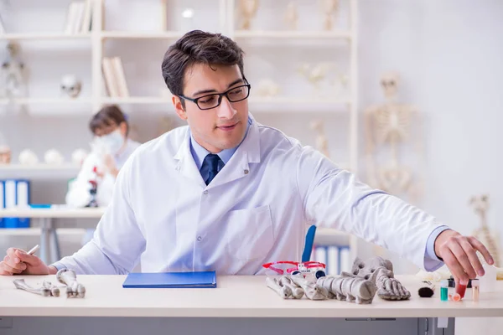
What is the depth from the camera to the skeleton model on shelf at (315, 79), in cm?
459.4
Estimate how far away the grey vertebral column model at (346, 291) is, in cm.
139.2
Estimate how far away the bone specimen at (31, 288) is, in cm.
150.4
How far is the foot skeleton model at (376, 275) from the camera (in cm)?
149.3
